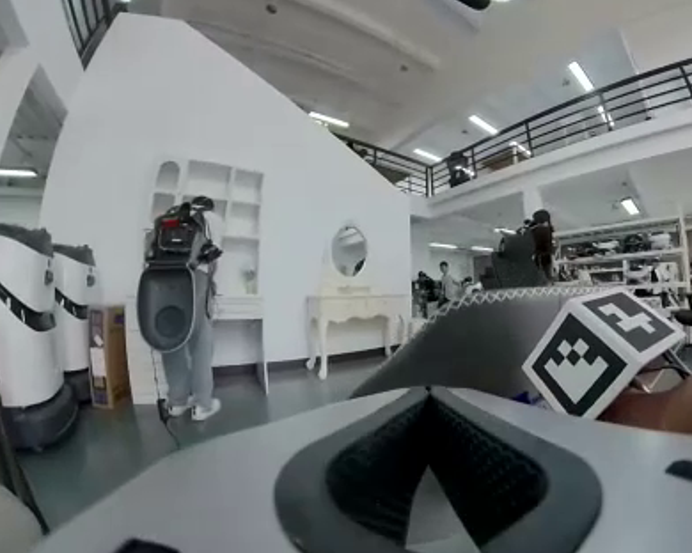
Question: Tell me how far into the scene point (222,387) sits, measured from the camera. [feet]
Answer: 7.2

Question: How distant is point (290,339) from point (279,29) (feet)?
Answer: 19.0

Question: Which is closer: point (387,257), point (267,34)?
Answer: point (387,257)

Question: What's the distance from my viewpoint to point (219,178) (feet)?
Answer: 7.7

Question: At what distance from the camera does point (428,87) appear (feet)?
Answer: 17.3

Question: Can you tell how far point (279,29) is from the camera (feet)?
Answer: 14.0

